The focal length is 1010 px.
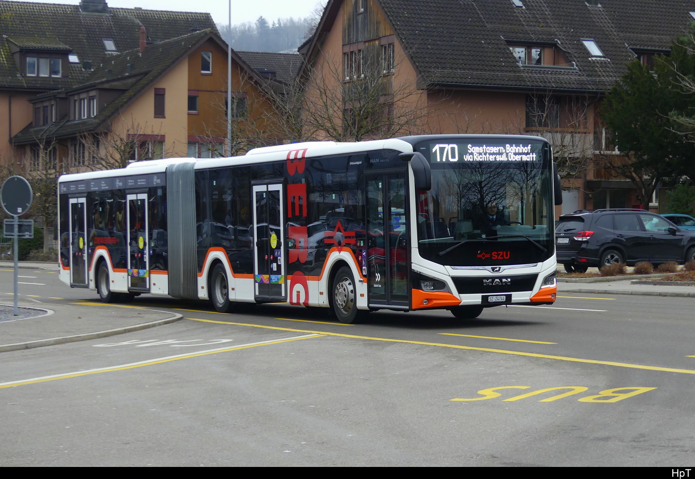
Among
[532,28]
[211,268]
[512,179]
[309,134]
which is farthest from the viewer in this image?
[532,28]

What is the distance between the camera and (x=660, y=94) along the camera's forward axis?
134ft

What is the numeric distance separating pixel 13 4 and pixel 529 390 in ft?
246

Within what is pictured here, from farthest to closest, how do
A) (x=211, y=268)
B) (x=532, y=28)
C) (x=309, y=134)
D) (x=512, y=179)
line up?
(x=532, y=28) > (x=309, y=134) > (x=211, y=268) > (x=512, y=179)

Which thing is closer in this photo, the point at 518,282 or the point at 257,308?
the point at 518,282

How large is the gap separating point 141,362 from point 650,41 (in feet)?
147

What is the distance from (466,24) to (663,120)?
11.2 meters

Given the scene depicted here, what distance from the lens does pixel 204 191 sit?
21109mm

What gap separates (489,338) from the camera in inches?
564

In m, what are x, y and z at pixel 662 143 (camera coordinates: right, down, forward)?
(12.83, -3.90, 41.25)

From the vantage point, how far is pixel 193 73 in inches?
2477

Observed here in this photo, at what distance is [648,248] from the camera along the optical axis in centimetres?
2898

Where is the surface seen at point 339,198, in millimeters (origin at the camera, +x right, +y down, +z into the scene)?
(-127, -677, 16828)

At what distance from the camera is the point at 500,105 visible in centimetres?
4678

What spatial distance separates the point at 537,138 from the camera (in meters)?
16.3

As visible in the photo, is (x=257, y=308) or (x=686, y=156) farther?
(x=686, y=156)

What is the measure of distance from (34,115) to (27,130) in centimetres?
124

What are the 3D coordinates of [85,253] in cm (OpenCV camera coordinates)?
(-669, 35, 2581)

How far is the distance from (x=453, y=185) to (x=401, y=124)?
22.4 metres

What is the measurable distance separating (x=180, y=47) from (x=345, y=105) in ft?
86.7

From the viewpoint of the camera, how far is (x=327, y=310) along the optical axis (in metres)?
20.8

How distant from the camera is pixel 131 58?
225 feet

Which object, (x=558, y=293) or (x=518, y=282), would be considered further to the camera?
(x=558, y=293)
